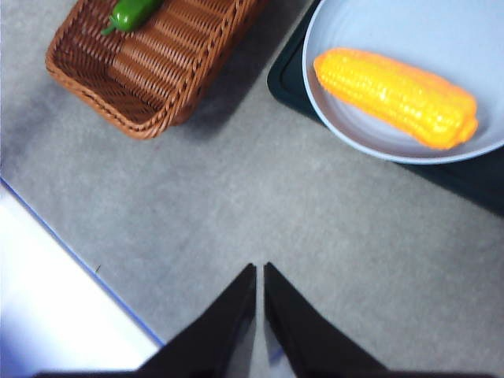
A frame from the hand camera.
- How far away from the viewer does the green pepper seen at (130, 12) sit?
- The green pepper seen at (130, 12) has a depth from the camera of 38.1cm.
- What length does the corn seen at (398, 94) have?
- Measured end to end, the corn seen at (398, 94) is approximately 13.3cm.
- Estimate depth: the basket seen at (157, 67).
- The distance between the lens and the basket seen at (157, 67) is 39.3cm.
